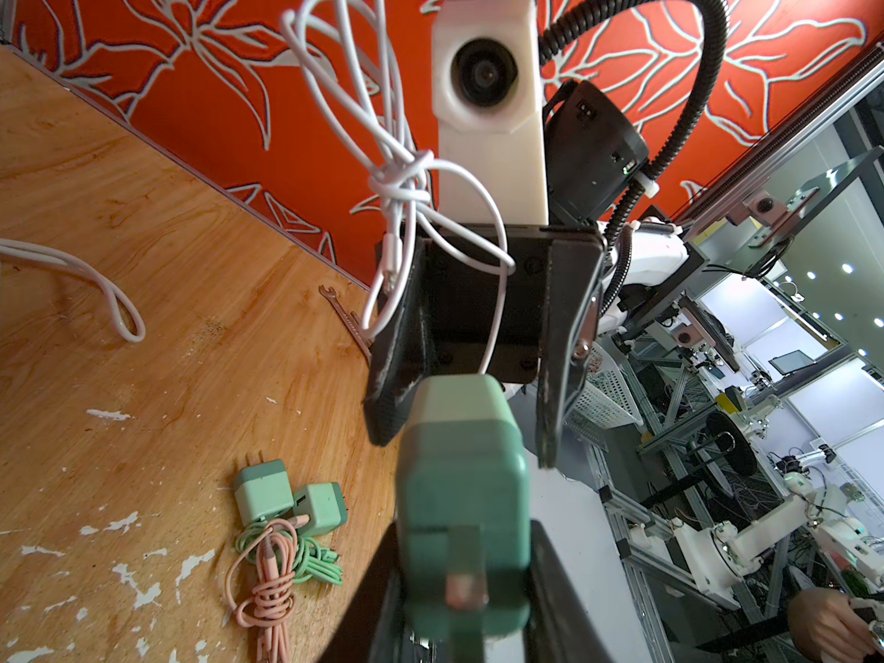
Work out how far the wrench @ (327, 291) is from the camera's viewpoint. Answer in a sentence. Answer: The depth of the wrench @ (327, 291) is 62.8 centimeters.
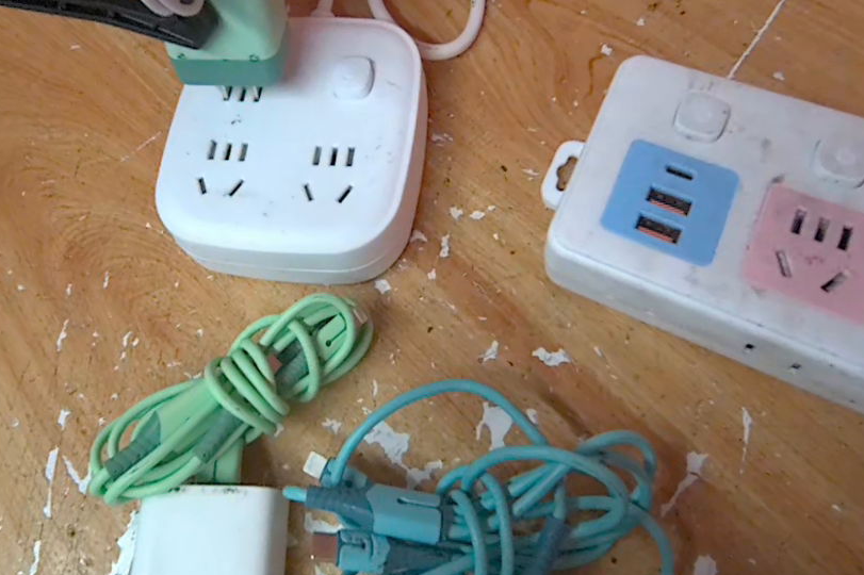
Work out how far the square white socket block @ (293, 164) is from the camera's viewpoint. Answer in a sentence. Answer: The depth of the square white socket block @ (293, 164) is 26.5 centimeters.
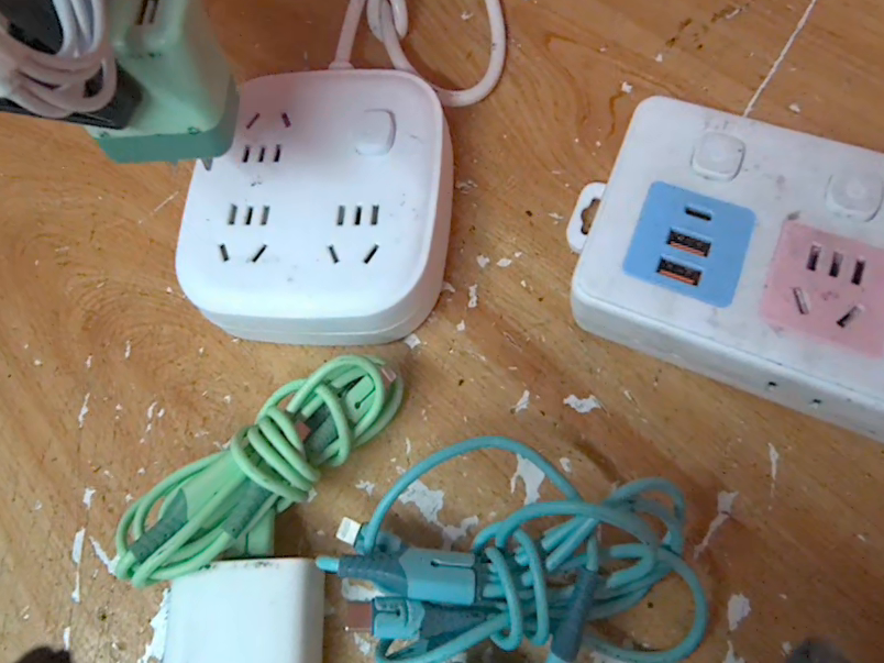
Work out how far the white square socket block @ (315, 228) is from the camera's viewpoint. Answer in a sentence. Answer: The depth of the white square socket block @ (315, 228) is 26.7 centimeters.
